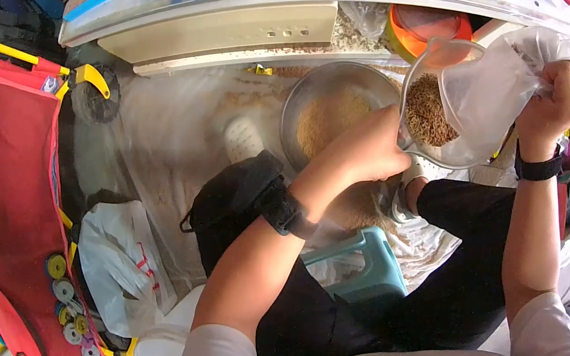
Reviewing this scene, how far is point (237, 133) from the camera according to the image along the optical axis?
764 millimetres

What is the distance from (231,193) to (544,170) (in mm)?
356

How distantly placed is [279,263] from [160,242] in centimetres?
71.3

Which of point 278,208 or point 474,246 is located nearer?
point 278,208

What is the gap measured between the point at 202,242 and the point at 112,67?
2.706 feet

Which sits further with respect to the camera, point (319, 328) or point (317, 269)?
point (317, 269)

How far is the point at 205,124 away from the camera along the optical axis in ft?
2.705

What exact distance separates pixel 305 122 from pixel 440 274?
1.785ft

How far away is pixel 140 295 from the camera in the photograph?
70.7 cm

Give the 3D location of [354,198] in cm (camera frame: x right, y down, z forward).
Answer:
(20.0, 6.2, 77.7)

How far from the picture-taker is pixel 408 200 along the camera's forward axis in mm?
695

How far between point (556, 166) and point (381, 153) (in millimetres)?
212

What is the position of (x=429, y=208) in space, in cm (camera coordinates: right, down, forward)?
(33.5, 8.0, 58.4)

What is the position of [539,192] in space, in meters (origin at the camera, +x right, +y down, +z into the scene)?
(0.278, 0.027, 0.208)

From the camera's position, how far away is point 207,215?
1.106 feet

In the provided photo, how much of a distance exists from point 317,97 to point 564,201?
893mm

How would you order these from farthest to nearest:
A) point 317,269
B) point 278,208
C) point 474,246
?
point 317,269
point 474,246
point 278,208

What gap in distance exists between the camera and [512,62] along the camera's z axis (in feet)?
0.597

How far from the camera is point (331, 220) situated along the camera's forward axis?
793mm

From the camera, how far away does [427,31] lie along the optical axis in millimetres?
547

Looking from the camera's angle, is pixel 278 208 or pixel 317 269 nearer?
pixel 278 208

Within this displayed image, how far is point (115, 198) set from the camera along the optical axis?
85.9 cm

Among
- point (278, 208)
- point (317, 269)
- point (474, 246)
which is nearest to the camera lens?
point (278, 208)
